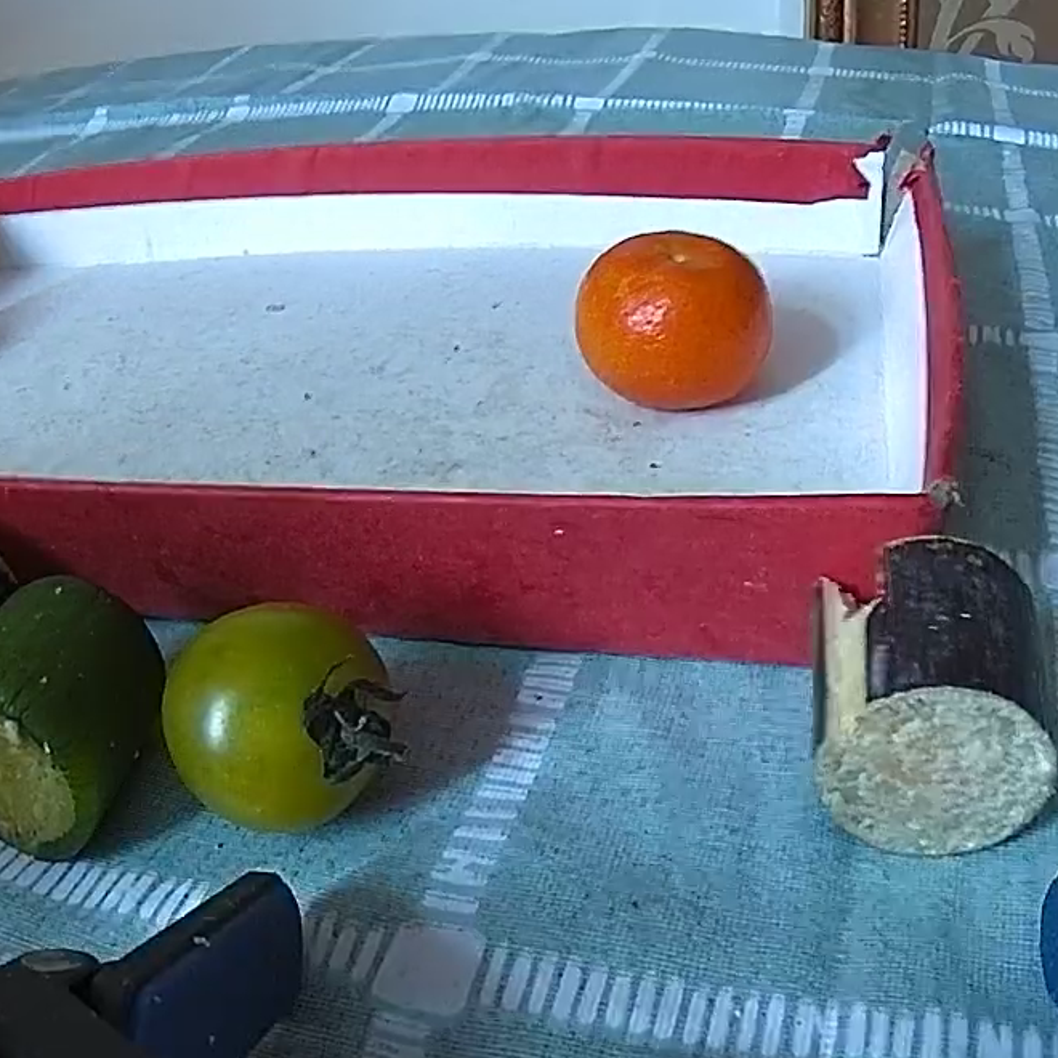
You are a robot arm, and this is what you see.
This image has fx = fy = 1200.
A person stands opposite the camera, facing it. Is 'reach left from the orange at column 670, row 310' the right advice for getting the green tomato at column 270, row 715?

no

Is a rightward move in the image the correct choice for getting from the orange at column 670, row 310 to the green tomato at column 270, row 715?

no

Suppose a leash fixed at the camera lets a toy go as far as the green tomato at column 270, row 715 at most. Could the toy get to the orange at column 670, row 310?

no

